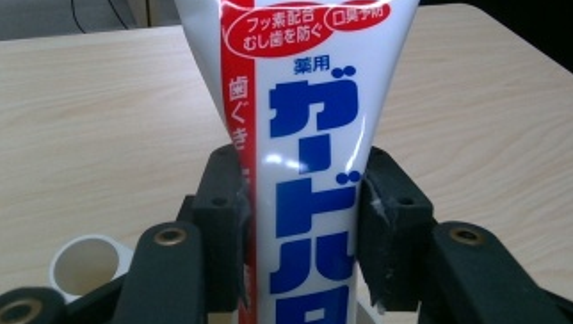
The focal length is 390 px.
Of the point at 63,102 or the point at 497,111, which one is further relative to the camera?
the point at 497,111

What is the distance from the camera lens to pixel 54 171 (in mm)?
252

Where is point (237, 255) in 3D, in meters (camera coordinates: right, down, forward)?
(-0.010, 0.019, 0.078)

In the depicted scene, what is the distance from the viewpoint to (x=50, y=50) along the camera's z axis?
33.1 cm

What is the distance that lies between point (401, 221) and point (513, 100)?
1.273ft

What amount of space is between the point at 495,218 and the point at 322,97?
26.3 cm

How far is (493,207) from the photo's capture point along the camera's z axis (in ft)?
0.99

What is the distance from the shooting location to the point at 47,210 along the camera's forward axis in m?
0.23

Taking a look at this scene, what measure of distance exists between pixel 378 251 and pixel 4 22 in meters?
1.55

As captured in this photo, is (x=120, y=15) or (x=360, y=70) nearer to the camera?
(x=360, y=70)

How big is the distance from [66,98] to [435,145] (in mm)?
306

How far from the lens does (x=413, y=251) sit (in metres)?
0.08

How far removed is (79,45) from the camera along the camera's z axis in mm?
343

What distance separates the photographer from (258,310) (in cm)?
9.0

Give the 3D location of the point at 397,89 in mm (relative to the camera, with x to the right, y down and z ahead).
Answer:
(107, -70, 379)

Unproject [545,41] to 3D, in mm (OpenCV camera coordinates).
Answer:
(642, -300, 992)

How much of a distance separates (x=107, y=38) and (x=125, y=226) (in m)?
0.21

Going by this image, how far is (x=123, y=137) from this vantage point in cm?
28.1

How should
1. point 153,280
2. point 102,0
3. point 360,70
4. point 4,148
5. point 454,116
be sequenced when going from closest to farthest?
point 153,280
point 360,70
point 4,148
point 454,116
point 102,0

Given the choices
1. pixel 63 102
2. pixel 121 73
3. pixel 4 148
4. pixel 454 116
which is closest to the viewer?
pixel 4 148

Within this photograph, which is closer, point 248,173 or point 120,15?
point 248,173

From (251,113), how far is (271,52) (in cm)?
1.3

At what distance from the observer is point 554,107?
0.40 m
